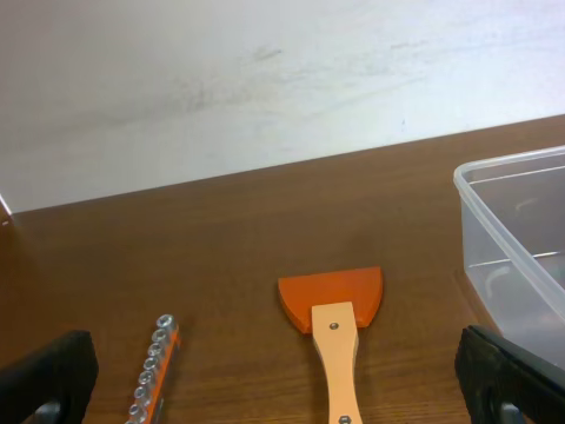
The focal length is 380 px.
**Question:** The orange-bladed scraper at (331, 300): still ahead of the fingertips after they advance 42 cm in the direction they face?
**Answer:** No

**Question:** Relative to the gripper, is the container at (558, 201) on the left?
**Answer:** No

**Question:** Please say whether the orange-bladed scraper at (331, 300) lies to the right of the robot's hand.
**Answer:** Yes

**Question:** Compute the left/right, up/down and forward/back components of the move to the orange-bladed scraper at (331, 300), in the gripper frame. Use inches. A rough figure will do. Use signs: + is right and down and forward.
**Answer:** (2, 6, 8)

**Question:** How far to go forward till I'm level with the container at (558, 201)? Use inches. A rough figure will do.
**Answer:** 8

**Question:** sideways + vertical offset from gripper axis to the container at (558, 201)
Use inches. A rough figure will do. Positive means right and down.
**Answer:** (9, 2)

